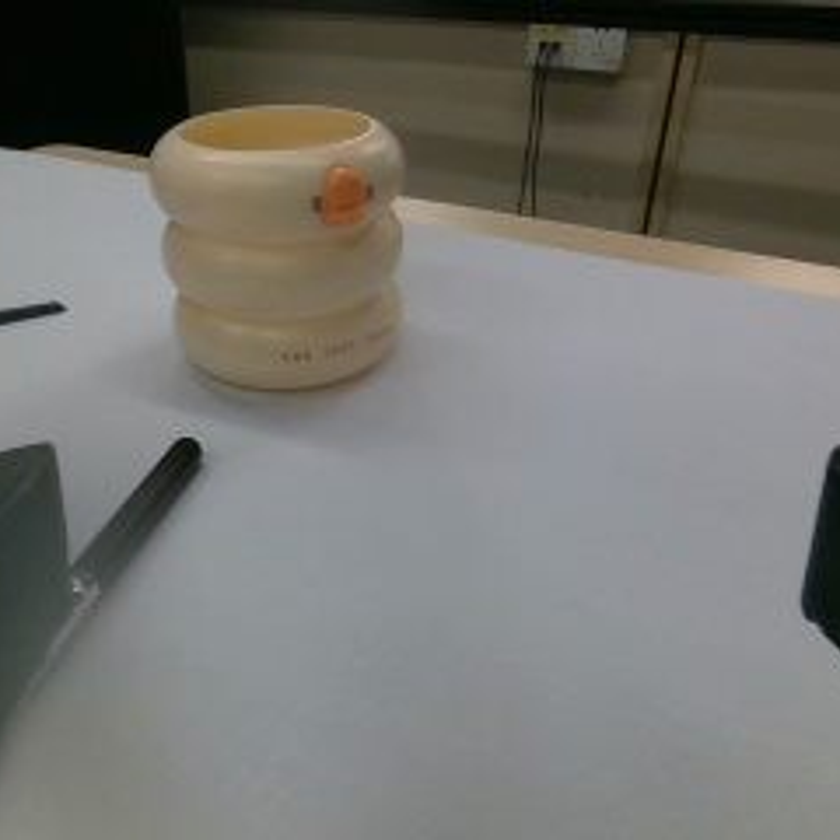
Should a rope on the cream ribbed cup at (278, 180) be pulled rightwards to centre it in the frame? yes
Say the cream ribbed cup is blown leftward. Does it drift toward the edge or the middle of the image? the edge
